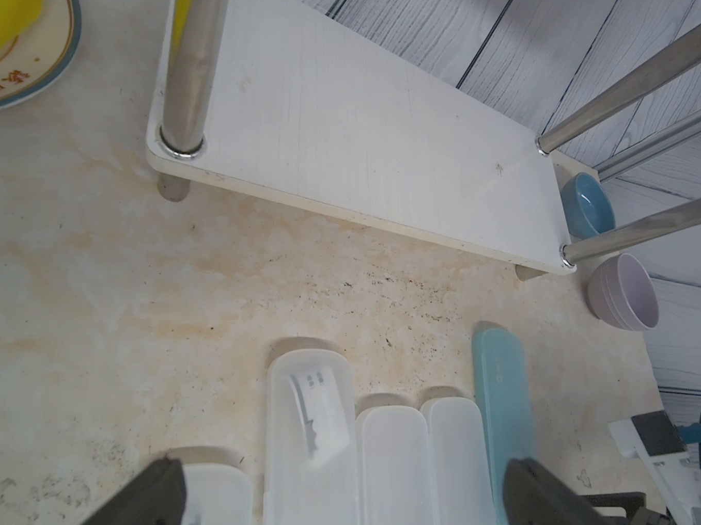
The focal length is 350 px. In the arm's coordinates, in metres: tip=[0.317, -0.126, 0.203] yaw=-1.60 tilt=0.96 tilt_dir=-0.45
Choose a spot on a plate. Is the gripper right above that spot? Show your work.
Plate: at (51, 66)
Going straight down, the gripper lands at: (201, 437)
Gap right in the image ≈ -0.137 m
Gap up in the image ≈ 0.231 m
Image right, in the arm's axes = (cos(yaw), sin(yaw)) = (cos(-1.60), sin(-1.60)) = (-0.029, -1.000)
Image up, in the arm's axes = (-sin(yaw), cos(yaw)) = (1.000, -0.029)
Move = gap right × image right + gap up × image up = -0.137 × (-0.029, -1.000) + 0.231 × (1.000, -0.029) = (0.235, 0.130) m
Goal = tip + move = (0.317, -0.126) + (0.235, 0.130) = (0.552, 0.004) m
Length of the move = √(0.235² + 0.130²) = 0.269 m
Lined up (within 0.02 m)? 0.269 ≥ 0.02, so no
